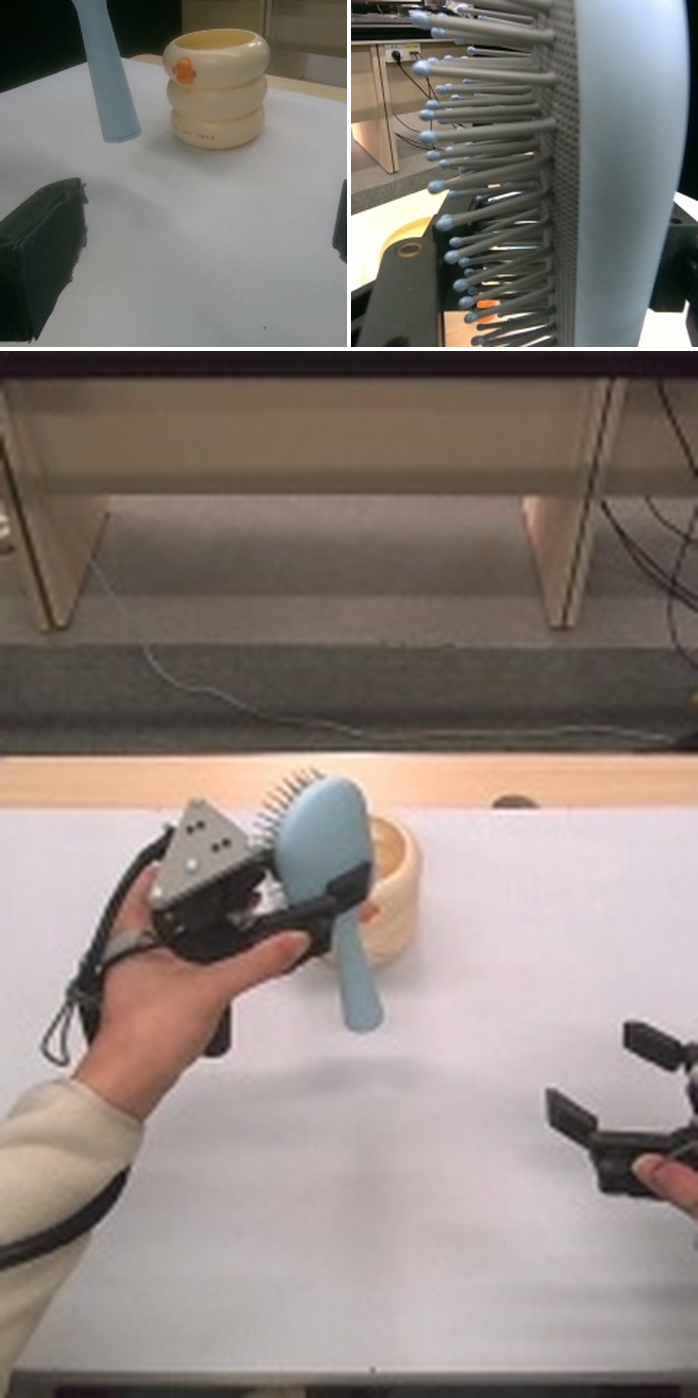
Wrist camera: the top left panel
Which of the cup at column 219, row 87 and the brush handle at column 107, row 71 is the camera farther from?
cup
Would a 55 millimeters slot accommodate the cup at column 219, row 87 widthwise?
no
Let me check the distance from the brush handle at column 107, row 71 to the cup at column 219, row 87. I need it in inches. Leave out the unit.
4.1
